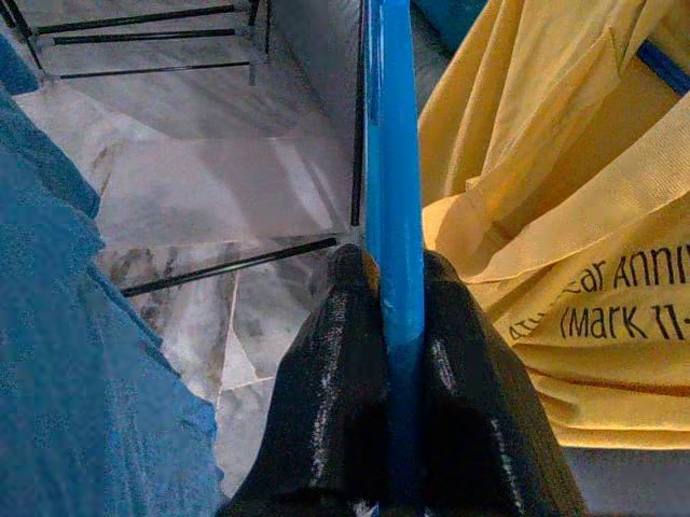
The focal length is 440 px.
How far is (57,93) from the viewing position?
3.283 ft

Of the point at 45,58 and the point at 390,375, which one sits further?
the point at 45,58

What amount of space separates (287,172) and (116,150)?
1.203 ft

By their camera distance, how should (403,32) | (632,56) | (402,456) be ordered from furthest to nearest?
(632,56), (403,32), (402,456)

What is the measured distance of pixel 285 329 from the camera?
0.81 metres

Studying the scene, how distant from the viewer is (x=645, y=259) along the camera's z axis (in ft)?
0.84

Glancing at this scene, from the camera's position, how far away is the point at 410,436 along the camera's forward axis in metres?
0.07

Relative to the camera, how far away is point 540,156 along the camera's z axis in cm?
29.9

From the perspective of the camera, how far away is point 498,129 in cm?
34.6

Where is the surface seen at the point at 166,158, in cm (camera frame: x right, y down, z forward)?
(-38.7, -20.4, 95.2)

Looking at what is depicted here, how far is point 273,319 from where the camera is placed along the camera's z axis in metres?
0.81

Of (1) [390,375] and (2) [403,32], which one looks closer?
(1) [390,375]

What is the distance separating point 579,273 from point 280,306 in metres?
0.60

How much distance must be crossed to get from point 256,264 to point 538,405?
827 mm

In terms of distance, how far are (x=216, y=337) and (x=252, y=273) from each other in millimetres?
141

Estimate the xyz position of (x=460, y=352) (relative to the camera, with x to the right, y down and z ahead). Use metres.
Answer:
(0.016, 0.014, 0.062)

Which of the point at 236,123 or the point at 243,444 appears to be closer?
the point at 243,444

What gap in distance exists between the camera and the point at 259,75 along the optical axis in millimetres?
1143

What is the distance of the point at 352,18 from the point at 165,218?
51.3 centimetres

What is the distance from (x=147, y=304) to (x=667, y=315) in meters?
0.77

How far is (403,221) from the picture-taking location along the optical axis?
71 millimetres

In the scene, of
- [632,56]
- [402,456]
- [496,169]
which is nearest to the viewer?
[402,456]

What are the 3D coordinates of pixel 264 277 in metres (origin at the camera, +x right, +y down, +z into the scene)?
(-0.154, 0.048, 0.848)
